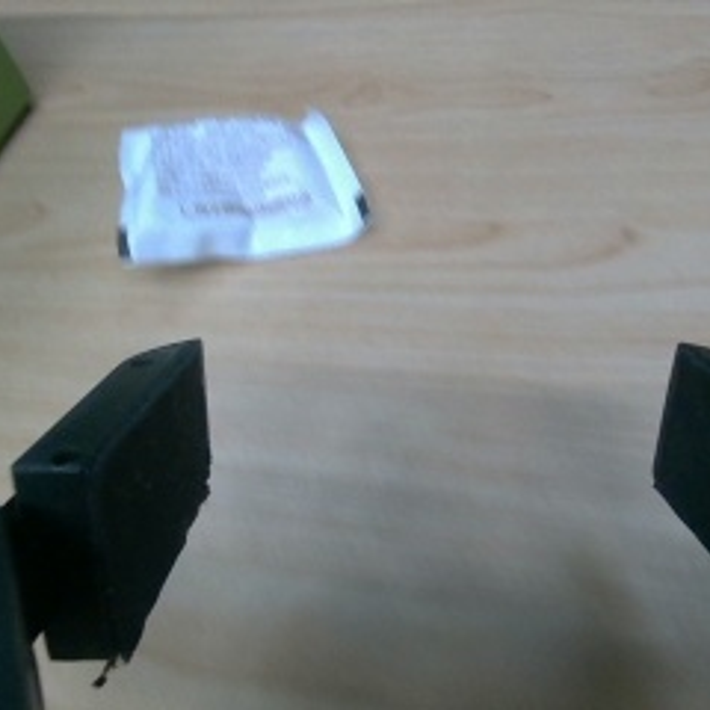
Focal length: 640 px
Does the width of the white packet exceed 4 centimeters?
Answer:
Yes.
